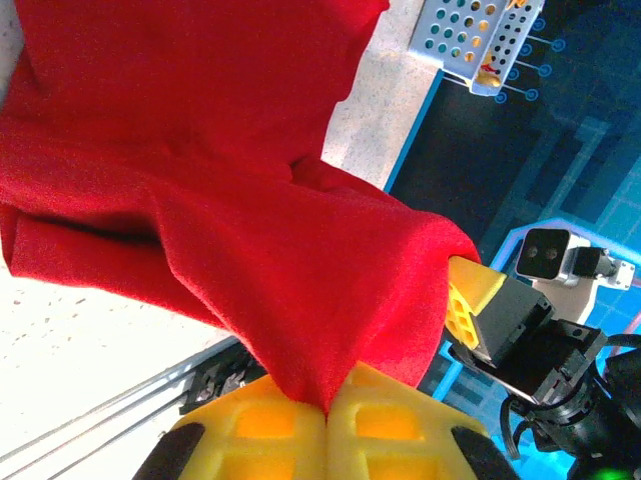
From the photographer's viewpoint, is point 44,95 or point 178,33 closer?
point 44,95

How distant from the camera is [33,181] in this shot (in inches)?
5.39

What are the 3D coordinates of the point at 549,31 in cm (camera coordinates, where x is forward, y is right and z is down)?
(56.5, 33.6, -30.5)

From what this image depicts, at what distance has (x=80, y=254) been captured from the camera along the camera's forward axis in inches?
5.91

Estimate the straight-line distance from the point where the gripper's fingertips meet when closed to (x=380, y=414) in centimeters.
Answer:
2.5

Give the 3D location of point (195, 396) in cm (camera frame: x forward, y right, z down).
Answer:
(38.1, -12.3, 15.5)

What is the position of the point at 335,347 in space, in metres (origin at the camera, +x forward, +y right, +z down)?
(0.083, 0.003, 0.023)

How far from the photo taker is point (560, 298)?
0.29 metres

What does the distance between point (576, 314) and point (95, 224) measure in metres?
0.31

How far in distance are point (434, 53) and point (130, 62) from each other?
0.34m

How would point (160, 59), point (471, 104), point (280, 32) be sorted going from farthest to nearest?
point (471, 104) > point (280, 32) > point (160, 59)

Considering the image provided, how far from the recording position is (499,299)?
0.831ft

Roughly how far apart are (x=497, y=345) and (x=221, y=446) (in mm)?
240

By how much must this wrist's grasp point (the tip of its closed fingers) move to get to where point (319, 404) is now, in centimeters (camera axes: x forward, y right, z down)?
(-2.4, -0.1, -0.5)

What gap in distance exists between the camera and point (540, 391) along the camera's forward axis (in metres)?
0.24

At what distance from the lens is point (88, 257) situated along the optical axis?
0.15 meters

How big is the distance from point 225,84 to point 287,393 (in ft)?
0.62

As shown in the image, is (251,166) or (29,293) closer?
(29,293)

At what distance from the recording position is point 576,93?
22.04 inches

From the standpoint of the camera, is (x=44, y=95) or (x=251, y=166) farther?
(x=251, y=166)

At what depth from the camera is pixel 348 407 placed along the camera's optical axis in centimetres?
6.7

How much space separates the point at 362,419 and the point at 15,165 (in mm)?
144

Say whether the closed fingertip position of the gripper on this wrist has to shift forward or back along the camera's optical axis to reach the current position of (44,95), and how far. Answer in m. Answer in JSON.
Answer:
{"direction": "forward", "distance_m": 0.053}

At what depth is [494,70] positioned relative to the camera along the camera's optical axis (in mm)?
570

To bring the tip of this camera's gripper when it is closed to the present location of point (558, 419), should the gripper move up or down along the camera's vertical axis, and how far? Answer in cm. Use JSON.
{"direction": "down", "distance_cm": 9.7}

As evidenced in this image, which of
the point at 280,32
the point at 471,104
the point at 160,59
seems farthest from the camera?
the point at 471,104

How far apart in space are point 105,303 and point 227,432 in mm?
202
